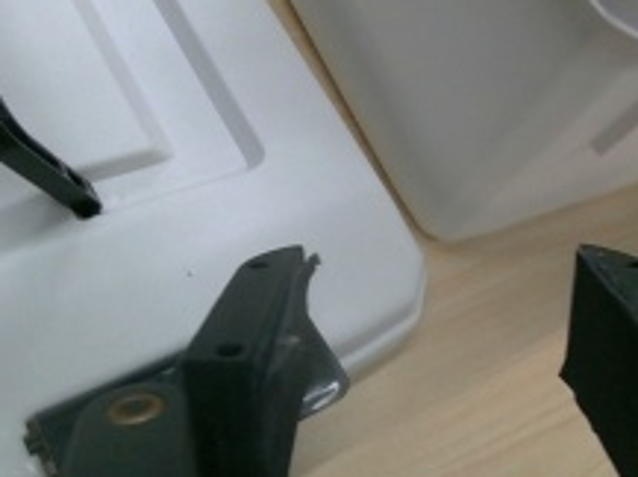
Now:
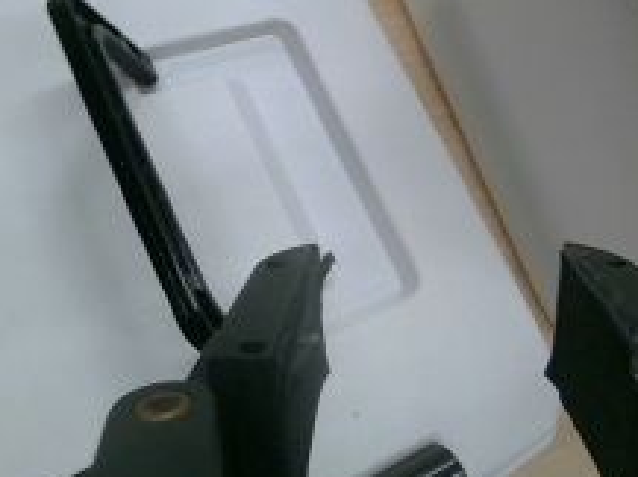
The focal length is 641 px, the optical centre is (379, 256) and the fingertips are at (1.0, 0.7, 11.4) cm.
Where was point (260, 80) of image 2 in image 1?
out of view
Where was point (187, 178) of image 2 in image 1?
[5, 47]
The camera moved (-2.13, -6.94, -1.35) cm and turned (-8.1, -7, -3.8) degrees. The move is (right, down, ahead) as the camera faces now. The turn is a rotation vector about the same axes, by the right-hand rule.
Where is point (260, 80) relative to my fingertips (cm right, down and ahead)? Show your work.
In image 1: out of view, so can't triangulate
Estimated depth ≈ 21.8 cm
Right of the camera = (x − centre x) × depth / focal length = (260 − 379) × 21.8 / 641 = -4.0 cm
Down from the camera = (y − centre y) × depth / focal length = (80 − 256) × 21.8 / 641 = -6.0 cm
From the fingertips = (right, down, depth) − fingertips = (-4.0, -6.0, 21.8) − (1.0, 0.7, 11.4) = (-5.0, -6.7, 10.4) cm
Would the fingertips close on that exact spot? no
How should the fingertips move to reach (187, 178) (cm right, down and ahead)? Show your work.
In image 1: (5, 47)
Lens distortion: small
With the camera's turn undone = (5, 47) rotated by (8.1, 7, 3.8) degrees = (102, -65)
Disparity in y = -65 − 178 = -243 px
Pixels from centre = -65 − 256 = -321 px
Depth = (focal length × move down − pixels from centre × move ahead) / disparity = (641 × (-6.94) − (-321) × (-1.35)) / (-243) = (-4448.54 − 433.35) / (-243) = -4881.89 / (-243) = 20.1 cm
Right of the camera = (x − centre x) × depth / focal length = (187 − 379) × 20.1 / 641 = -6.0 cm
Down from the camera = (y − centre y) × depth / focal length = (178 − 256) × 20.1 / 641 = -2.4 cm
From the fingertips = (right, down, depth) − fingertips = (-6.0, -2.4, 20.1) − (1.0, 0.7, 11.4) = (-7.0, -3.1, 8.7) cm
Would the fingertips close on that exact spot? no
